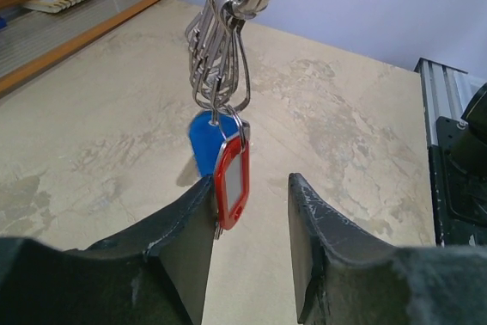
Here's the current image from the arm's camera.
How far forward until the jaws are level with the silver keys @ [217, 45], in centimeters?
About 2.5 centimeters.
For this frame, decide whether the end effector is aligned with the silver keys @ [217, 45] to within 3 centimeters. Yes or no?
no
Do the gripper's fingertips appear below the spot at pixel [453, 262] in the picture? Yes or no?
No.
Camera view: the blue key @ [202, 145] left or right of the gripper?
My answer: left.
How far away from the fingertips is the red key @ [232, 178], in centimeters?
1.0 centimeters.
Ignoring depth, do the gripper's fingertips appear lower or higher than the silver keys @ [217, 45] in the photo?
The gripper's fingertips are lower in the photo.
